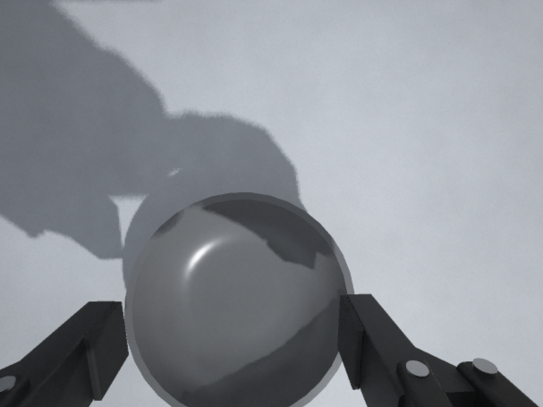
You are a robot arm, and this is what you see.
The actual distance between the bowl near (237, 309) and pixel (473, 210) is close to 128 millimeters.
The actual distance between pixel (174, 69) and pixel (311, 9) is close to 78 millimeters.
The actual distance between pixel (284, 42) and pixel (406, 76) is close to 66 millimeters.
